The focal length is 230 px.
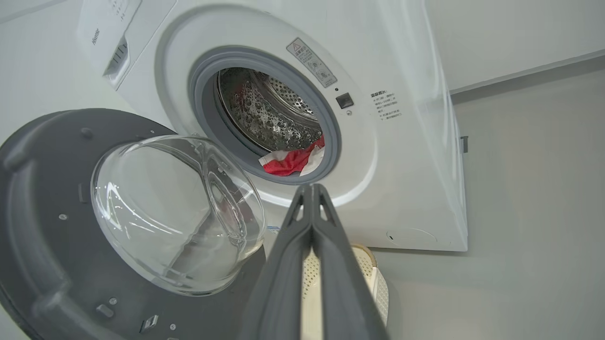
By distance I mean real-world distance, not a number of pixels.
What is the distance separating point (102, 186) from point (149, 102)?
304 millimetres

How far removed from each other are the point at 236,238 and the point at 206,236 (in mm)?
44

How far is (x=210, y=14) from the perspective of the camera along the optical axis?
303 mm

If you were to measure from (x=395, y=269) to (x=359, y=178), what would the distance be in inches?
12.49

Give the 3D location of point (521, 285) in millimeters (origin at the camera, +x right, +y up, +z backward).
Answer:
(399, -178, -404)

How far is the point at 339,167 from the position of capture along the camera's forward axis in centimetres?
42.1

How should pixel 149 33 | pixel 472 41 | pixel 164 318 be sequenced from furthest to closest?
pixel 472 41, pixel 149 33, pixel 164 318

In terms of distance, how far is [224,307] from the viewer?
342mm

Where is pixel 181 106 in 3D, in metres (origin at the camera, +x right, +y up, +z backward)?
(-0.240, 0.163, -0.458)

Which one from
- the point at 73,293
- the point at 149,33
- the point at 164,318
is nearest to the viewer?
the point at 73,293

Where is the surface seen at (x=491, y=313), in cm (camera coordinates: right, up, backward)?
(34.6, -22.9, -40.9)

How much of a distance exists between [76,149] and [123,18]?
0.24 meters

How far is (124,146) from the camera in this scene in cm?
32.0

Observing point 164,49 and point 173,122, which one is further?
point 173,122

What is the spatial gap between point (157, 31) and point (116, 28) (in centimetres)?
10.1

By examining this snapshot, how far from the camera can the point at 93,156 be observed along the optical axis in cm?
28.6

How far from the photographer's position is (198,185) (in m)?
0.34

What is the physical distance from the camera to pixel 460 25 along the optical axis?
0.64m

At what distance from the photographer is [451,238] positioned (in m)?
0.45

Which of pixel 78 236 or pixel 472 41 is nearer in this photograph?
pixel 78 236

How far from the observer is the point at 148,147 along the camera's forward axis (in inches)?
12.31

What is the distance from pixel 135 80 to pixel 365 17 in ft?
1.50

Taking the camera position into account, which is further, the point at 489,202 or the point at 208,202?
the point at 489,202
